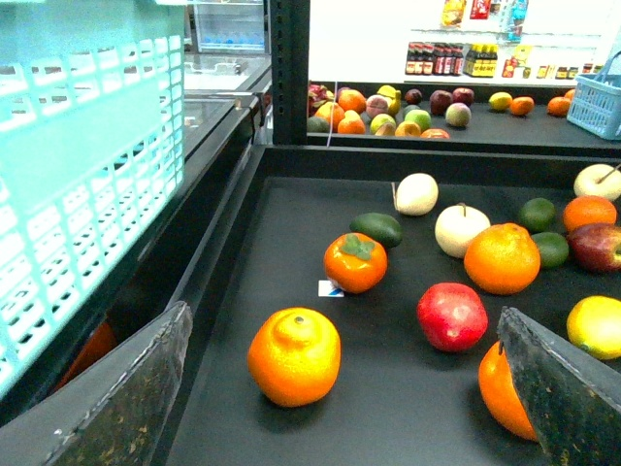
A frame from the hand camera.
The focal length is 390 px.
From the fingertips, the distance to the turquoise basket seen at (88, 175) comes to 24 centimetres.
